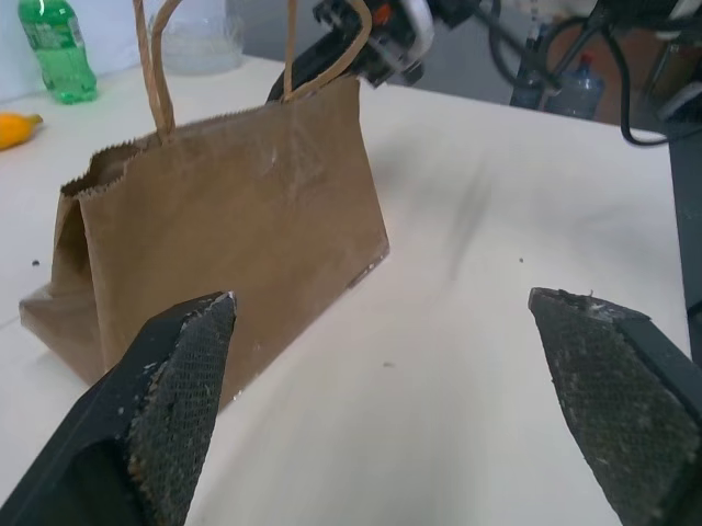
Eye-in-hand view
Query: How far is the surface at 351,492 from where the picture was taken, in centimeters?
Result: Along the camera's viewing axis, the surface at 351,492 is 19.7 centimeters out.
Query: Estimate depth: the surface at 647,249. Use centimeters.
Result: The surface at 647,249 is at a depth of 36.2 centimeters.
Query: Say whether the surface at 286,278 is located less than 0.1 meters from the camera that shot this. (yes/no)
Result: No
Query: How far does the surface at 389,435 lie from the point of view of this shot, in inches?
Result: From the lens, the surface at 389,435 is about 8.7 inches away.
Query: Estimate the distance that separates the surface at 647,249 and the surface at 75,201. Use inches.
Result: The actual distance between the surface at 647,249 and the surface at 75,201 is close to 16.0 inches.
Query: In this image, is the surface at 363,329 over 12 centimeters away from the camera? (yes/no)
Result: Yes
